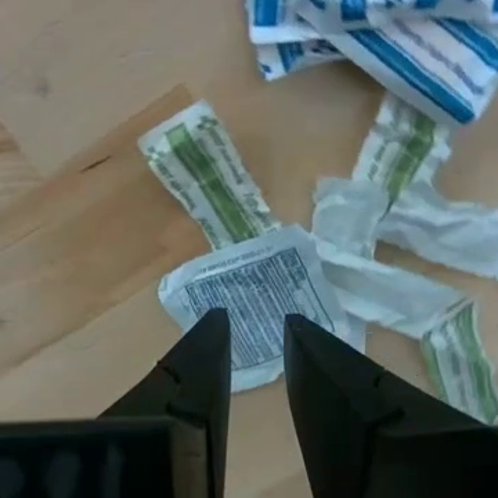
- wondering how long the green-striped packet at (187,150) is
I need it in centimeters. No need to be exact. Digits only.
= 4
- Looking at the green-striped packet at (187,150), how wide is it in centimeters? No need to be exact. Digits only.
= 2
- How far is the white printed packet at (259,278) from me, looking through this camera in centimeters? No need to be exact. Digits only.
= 14
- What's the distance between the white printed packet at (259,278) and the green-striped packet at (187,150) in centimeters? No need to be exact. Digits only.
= 4
